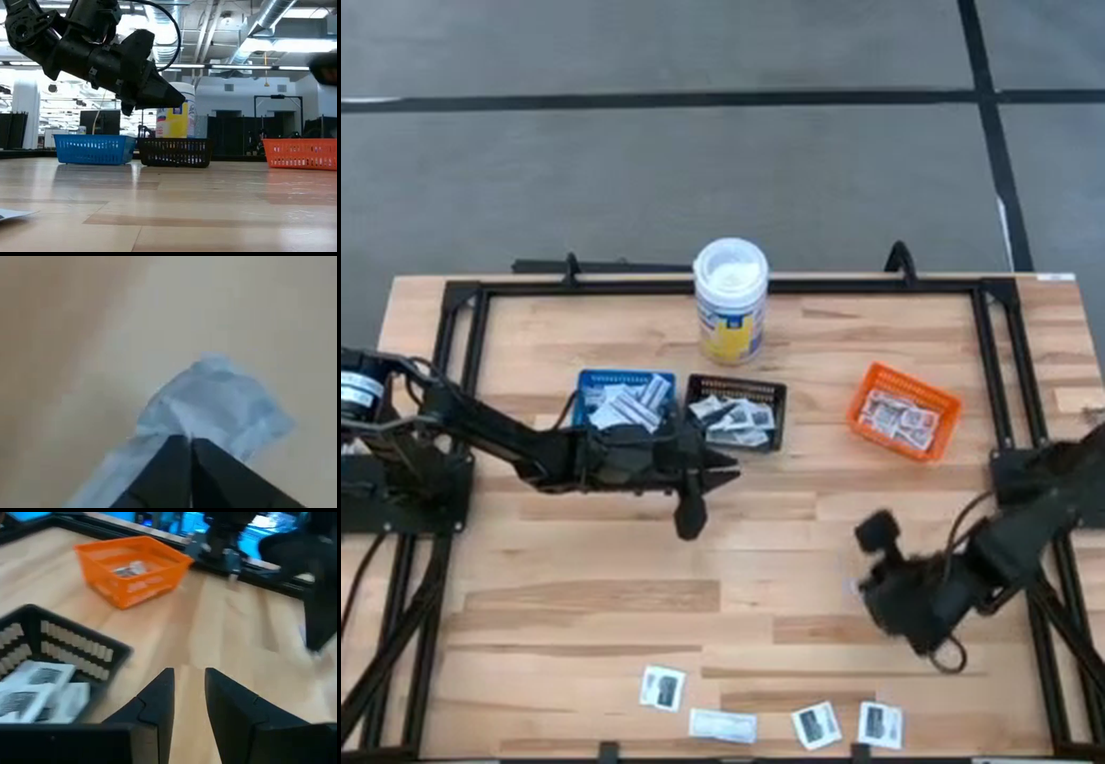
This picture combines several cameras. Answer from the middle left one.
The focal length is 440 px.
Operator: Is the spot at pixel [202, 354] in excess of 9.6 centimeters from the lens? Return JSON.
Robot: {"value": true}
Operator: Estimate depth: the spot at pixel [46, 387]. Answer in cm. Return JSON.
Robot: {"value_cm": 12.9}
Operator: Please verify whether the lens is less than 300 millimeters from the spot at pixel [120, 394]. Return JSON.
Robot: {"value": true}
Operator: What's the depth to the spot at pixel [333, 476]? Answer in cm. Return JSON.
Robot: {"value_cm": 16.1}
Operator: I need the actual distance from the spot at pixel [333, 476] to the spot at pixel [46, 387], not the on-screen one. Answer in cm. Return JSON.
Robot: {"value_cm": 10.7}
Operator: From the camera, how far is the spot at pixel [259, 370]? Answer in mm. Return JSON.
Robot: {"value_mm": 154}
